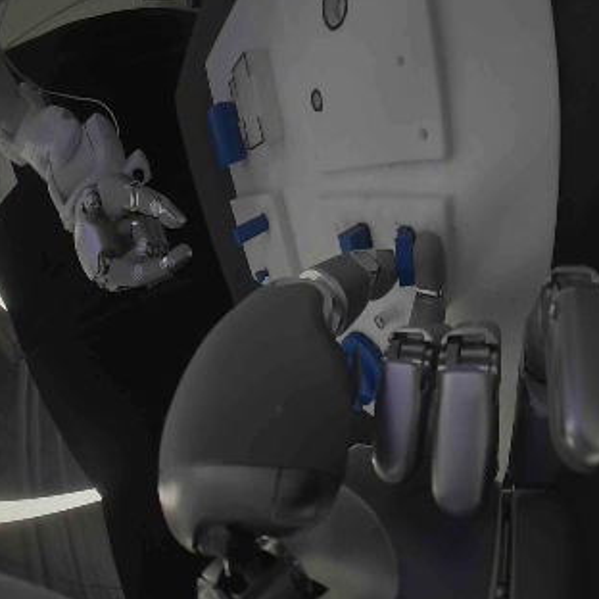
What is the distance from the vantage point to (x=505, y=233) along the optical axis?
0.092 meters

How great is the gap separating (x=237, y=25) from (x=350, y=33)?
18.4 centimetres

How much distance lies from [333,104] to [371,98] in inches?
1.30

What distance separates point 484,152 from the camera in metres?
0.087

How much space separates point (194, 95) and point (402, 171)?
18.55 inches

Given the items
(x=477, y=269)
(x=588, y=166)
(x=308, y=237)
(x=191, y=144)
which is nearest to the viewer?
(x=588, y=166)

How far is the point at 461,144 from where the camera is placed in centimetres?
9.6

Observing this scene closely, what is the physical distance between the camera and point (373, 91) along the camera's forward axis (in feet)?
0.382

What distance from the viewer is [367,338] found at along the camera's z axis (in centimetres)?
22.7

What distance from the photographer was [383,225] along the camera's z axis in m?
0.150

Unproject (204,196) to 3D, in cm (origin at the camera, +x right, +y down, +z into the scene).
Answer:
(-23.7, -19.5, 60.8)

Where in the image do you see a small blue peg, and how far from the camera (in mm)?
(406, 246), 127 mm

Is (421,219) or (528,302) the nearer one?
(528,302)

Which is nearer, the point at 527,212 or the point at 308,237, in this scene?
the point at 527,212

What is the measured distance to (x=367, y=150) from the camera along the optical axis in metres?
0.137

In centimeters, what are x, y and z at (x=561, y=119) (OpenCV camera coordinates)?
(9.8, -5.9, 5.6)

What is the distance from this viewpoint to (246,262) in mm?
488

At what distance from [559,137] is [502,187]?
0.105 feet
